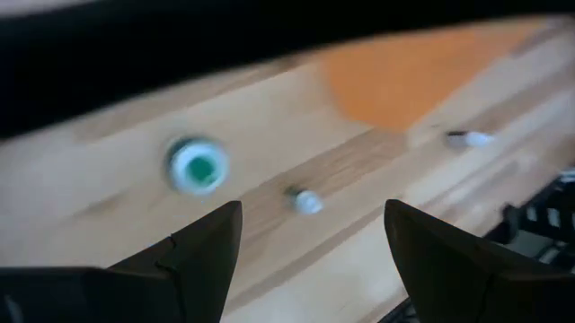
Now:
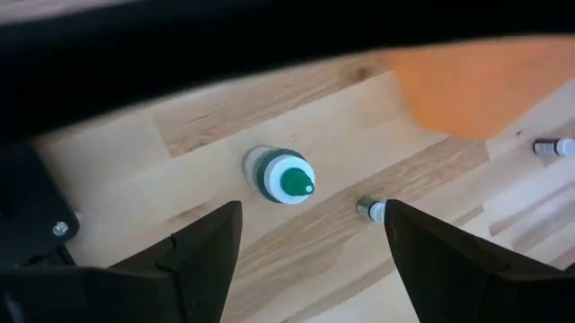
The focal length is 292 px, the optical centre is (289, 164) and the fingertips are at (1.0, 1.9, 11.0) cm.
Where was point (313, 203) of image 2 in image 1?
[240, 192]
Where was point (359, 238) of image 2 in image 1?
[288, 225]
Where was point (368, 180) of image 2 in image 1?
[296, 170]
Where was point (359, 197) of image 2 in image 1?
[287, 186]
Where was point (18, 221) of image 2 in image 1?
out of view
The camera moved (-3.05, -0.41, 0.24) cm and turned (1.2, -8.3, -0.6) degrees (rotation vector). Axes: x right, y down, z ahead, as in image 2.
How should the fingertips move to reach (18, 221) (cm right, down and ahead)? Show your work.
In image 1: out of view, so can't triangulate
Depth by eye ≈ 18.5 cm
Right of the camera ≈ -17.4 cm
Down from the camera ≈ 3.6 cm
Offset = (right, down, depth) − fingertips = (-17.4, 3.6, 18.5) − (1.0, 1.9, 11.0) = (-18.4, 1.7, 7.5) cm
Is that point where the fingertips would close? no
